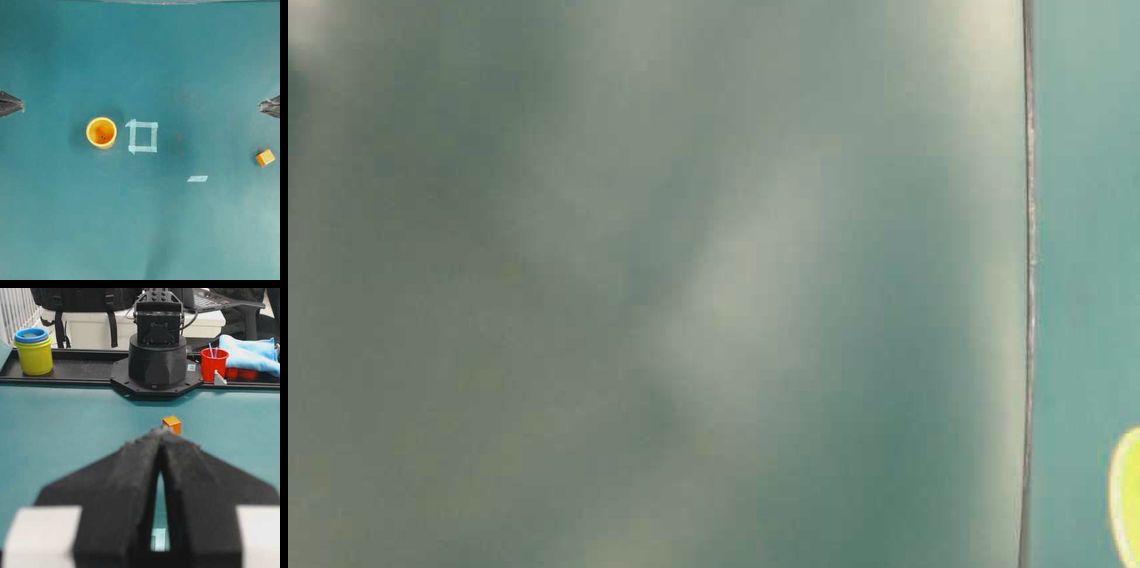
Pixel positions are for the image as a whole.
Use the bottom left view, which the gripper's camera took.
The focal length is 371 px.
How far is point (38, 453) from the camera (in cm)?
61.1
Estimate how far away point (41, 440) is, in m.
0.643
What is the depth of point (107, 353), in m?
0.940
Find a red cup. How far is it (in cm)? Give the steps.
Position in the image: (214, 364)
Endpoints: (201, 365), (225, 365)
Apparent size = 225 - 201 = 24 px
True size ≈ 5.5 cm
Depth = focal length × true size / apparent size = 371 × 5.5 / 24 = 85.0 cm
